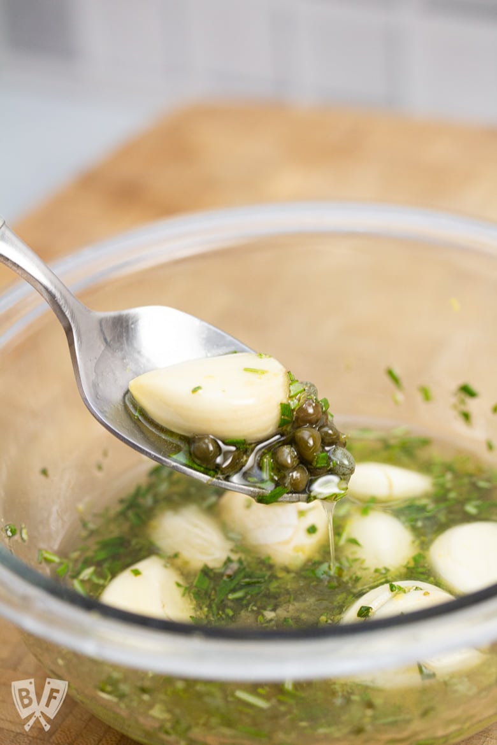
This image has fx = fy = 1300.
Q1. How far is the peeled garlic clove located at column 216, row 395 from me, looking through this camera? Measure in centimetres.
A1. approx. 23.3 centimetres

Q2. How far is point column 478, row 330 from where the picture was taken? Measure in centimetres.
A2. approx. 28.9 centimetres

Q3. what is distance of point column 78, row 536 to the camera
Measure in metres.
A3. approx. 0.265 metres

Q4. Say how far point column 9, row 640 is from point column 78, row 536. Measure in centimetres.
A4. approx. 3.1 centimetres

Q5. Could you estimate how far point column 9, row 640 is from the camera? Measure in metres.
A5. approx. 0.240 metres

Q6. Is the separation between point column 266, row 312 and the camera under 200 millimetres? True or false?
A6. false

